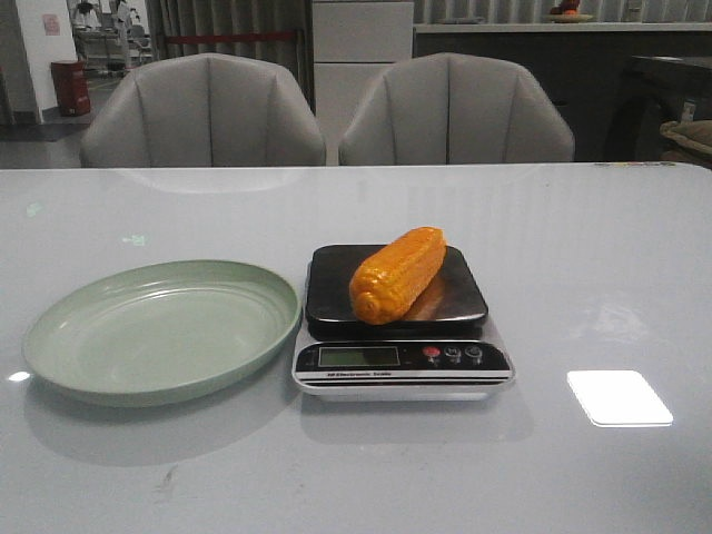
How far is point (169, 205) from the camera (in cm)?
77.4
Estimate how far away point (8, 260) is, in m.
0.60
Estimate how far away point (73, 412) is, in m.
0.36
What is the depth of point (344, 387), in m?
0.34
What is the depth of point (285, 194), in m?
0.83
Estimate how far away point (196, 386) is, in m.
0.34
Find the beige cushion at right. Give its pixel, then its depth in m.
(688, 141), 1.615 m
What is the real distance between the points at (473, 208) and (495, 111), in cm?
52.4
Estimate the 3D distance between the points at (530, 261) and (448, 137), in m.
0.70
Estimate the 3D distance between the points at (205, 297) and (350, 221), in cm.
26.8
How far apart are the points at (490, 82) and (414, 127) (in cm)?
19.3
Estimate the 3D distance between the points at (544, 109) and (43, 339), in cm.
103.7
